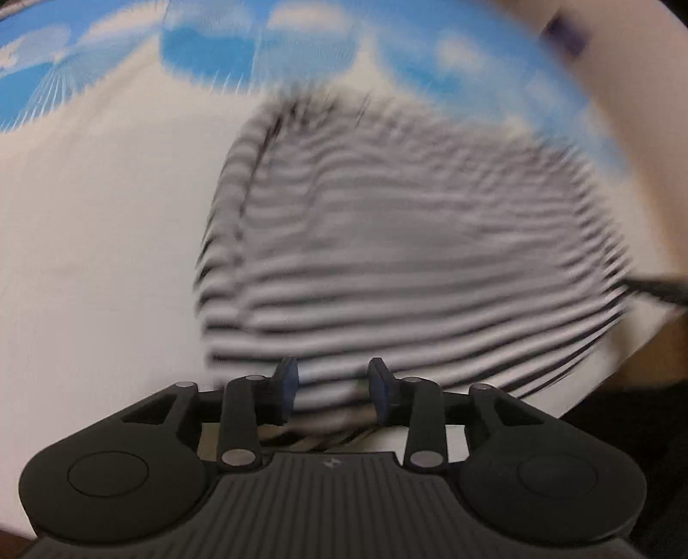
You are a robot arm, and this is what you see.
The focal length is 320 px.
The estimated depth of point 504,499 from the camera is 44mm.
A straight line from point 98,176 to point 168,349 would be 158mm long.
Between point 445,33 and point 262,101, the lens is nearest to point 262,101.
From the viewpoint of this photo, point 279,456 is 61mm away.
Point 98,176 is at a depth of 197mm.
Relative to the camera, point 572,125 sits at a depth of 557mm.
